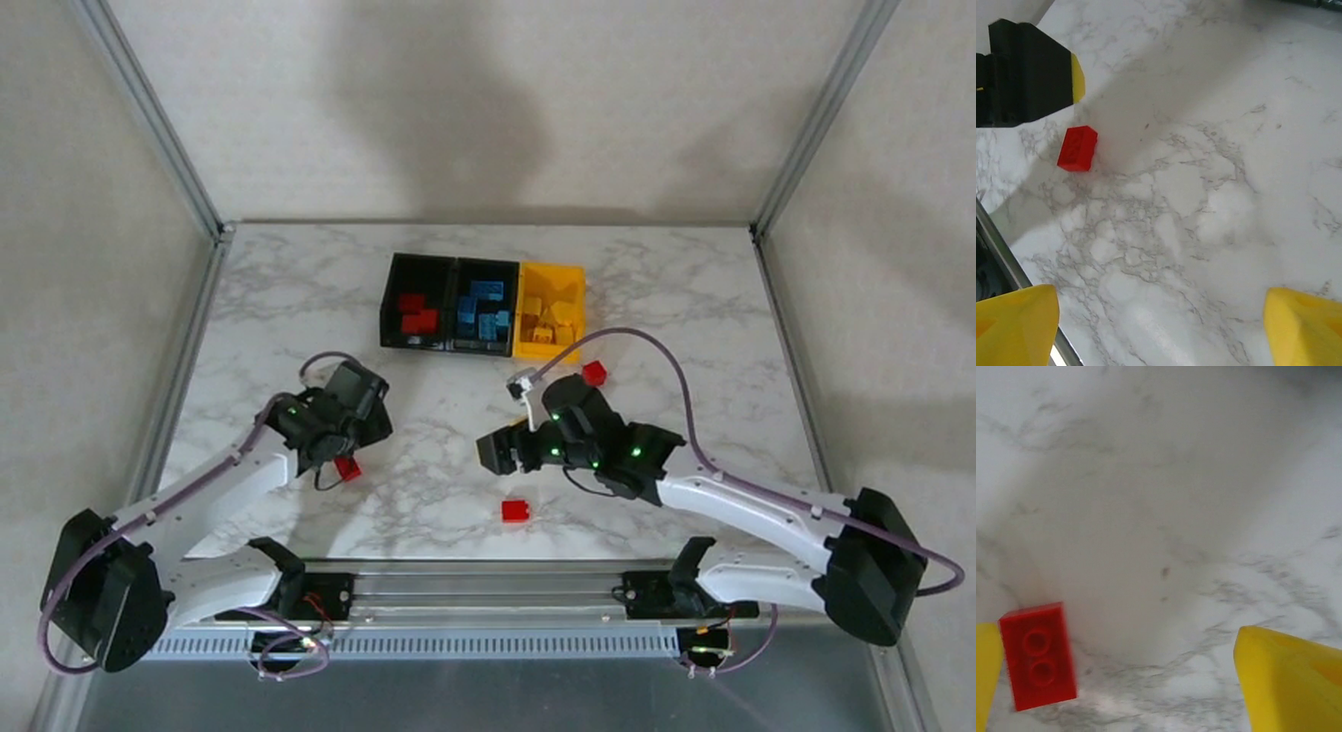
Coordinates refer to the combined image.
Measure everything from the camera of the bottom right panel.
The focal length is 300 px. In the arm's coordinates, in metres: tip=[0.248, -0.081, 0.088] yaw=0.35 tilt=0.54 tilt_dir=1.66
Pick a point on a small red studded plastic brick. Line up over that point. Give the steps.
Small red studded plastic brick: at (1038, 666)
Where the gripper would land: (1098, 597)
Error right in the image: about -0.033 m
Error up in the image: about -0.031 m
Image right, in the arm's axes = (cos(yaw), sin(yaw)) = (cos(0.35), sin(0.35)) = (0.939, 0.343)
Image up, in the arm's axes = (-sin(yaw), cos(yaw)) = (-0.343, 0.939)
Move = error right * image right + error up * image up = -0.033 * (0.939, 0.343) + (-0.031) * (-0.343, 0.939) = (-0.020, -0.040) m
Target = tip + move = (0.248, -0.081) + (-0.020, -0.040) = (0.228, -0.121) m
Distance to move = sqrt((-0.020)^2 + (-0.040)^2) = 0.045 m
Lined up already (within 0.02 m)? 0.045 >= 0.02, so no
